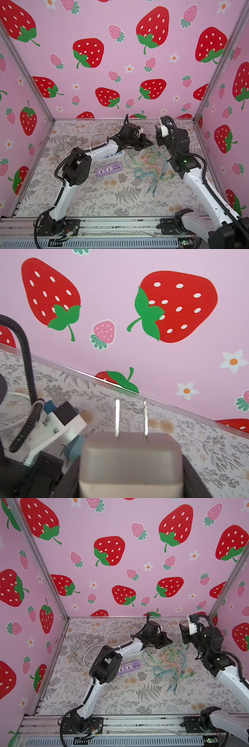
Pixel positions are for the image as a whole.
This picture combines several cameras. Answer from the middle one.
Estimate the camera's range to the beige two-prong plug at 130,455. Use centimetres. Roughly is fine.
8 centimetres.
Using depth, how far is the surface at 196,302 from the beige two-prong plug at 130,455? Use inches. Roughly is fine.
roughly 17 inches
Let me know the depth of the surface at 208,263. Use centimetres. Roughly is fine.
About 38 centimetres from the camera.
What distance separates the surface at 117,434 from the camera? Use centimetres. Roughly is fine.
About 9 centimetres.
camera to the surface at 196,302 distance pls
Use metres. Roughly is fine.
Somewhere near 0.43 metres.
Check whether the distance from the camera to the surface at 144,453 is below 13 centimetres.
yes
